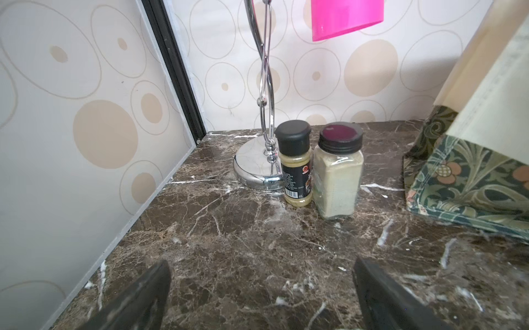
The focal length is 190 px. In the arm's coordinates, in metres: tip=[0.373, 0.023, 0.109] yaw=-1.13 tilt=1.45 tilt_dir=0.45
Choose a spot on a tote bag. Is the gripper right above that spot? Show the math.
Tote bag: at (472, 171)
Going straight down, the gripper lands: below the picture
Offset right in the picture ≈ 0.204 m
Offset up in the picture ≈ 0.095 m
Picture right, in the arm's axes = (cos(yaw), sin(yaw)) = (cos(-1.13), sin(-1.13)) = (0.427, -0.904)
Picture up, in the arm's axes = (-sin(yaw), cos(yaw)) = (0.904, 0.427)
Move = offset right × picture right + offset up × picture up = 0.204 × (0.427, -0.904) + 0.095 × (0.904, 0.427) = (0.173, -0.144) m
New position = tip + move = (0.373, 0.023) + (0.173, -0.144) = (0.546, -0.121) m
Distance to move = √(0.173² + (-0.144)²) = 0.225 m
Lined up (within 0.02 m)? 0.225 ≥ 0.02, so no
